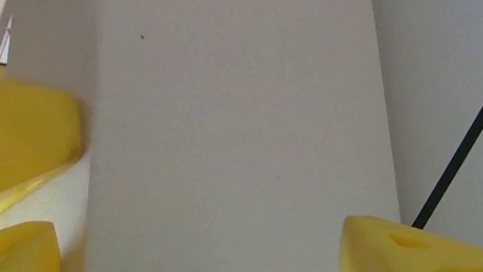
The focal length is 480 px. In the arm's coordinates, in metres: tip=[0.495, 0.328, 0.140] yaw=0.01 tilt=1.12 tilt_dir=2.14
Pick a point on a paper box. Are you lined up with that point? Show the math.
Paper box: pixel (236, 110)
Going straight down, the gripper lands at: (455, 252)
Error right in the image ≈ -0.011 m
Error up in the image ≈ 0.034 m
Image right, in the arm's axes = (cos(yaw), sin(yaw)) = (cos(0.01), sin(0.01)) = (1.000, 0.010)
Image up, in the arm's axes = (-sin(yaw), cos(yaw)) = (-0.010, 1.000)
Move = error right × image right + error up × image up = -0.011 × (1.000, 0.010) + 0.034 × (-0.010, 1.000) = (-0.011, 0.034) m
Goal = tip + move = (0.495, 0.328) + (-0.011, 0.034) = (0.484, 0.362) m
Length of the move = √((-0.011)² + 0.034²) = 0.036 m
Lined up (within 0.02 m)? 0.036 ≥ 0.02, so no
